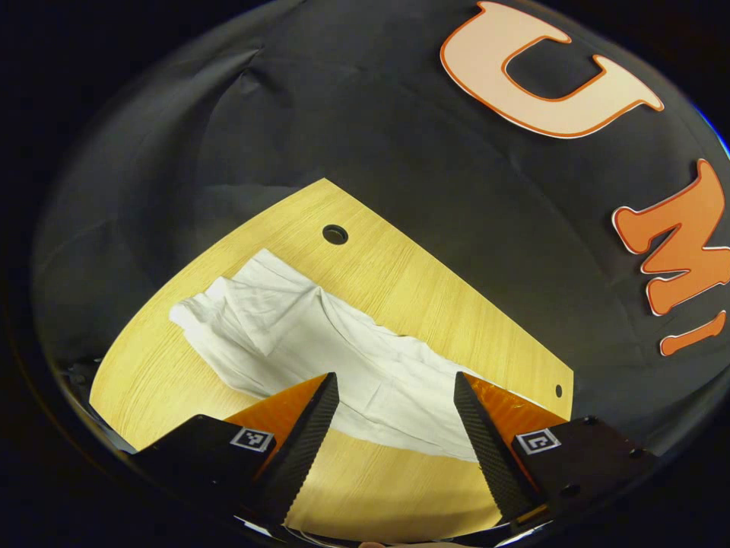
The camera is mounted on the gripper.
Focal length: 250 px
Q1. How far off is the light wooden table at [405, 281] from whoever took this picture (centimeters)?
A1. 54.6 centimeters

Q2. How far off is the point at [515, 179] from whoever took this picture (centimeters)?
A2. 33.4 centimeters

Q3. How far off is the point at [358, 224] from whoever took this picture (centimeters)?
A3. 59.5 centimeters

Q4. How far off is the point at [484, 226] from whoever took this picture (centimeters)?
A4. 45.4 centimeters

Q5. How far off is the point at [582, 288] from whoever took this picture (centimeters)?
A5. 37.8 centimeters

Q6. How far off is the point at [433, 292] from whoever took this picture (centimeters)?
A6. 56.4 centimeters

